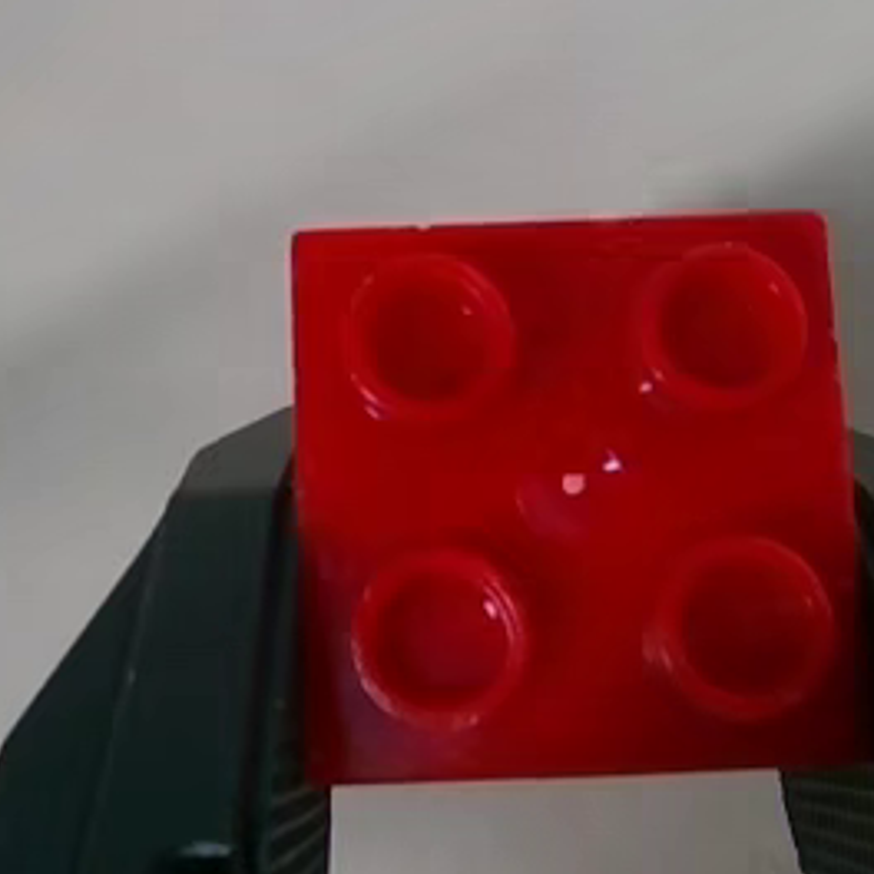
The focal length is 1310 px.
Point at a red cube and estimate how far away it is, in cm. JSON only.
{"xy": [574, 471], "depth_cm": 7.2}
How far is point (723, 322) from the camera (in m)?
0.07
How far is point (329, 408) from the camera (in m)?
0.07
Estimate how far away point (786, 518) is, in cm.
7.1
